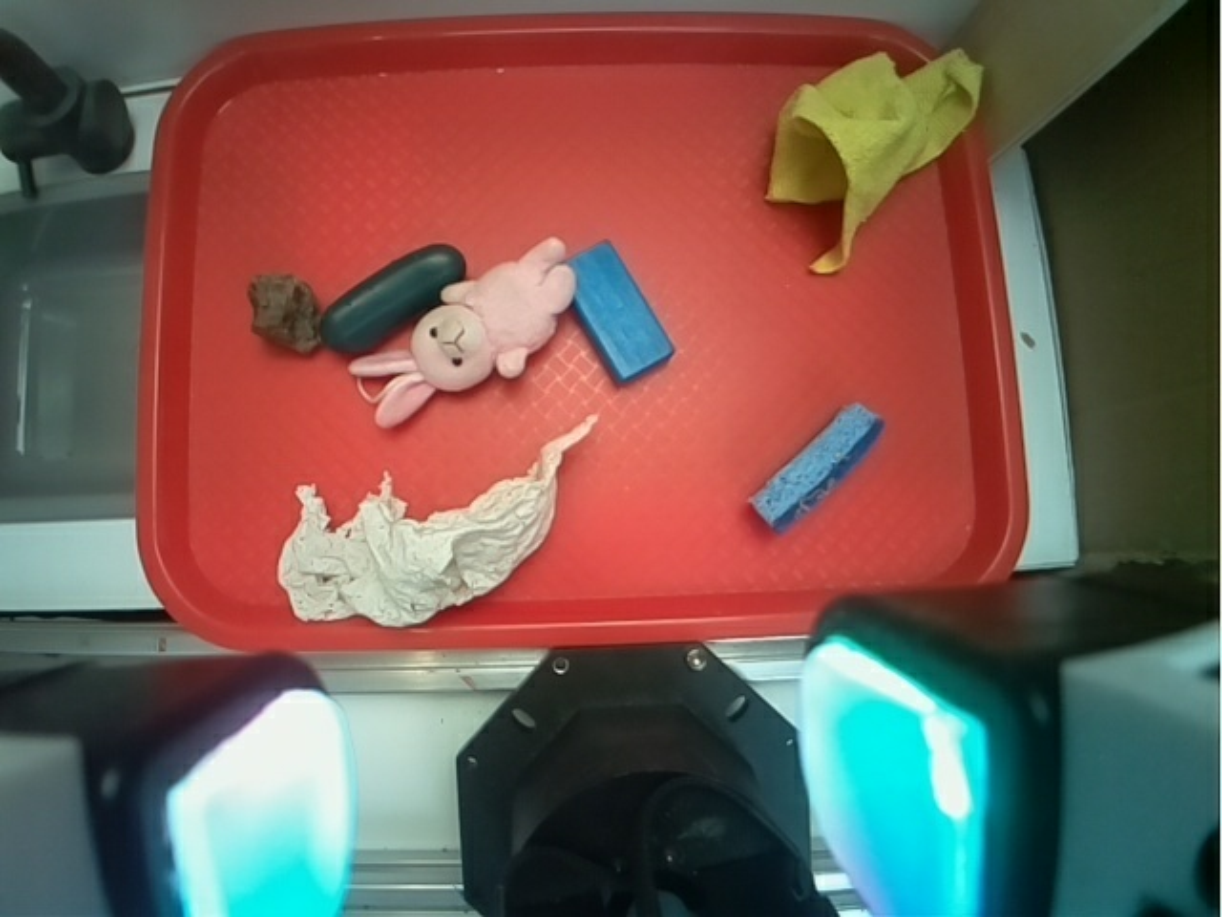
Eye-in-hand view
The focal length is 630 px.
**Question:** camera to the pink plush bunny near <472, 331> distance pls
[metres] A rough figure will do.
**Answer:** Close to 0.28 metres.

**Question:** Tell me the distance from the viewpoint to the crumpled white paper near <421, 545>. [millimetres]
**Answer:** Depth: 268 millimetres.

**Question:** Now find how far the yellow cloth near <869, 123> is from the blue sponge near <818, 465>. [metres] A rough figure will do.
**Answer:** I get 0.14 metres.

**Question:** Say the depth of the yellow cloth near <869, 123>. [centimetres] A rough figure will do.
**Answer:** I'd say 25 centimetres.

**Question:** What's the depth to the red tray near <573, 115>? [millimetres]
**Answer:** About 311 millimetres from the camera.

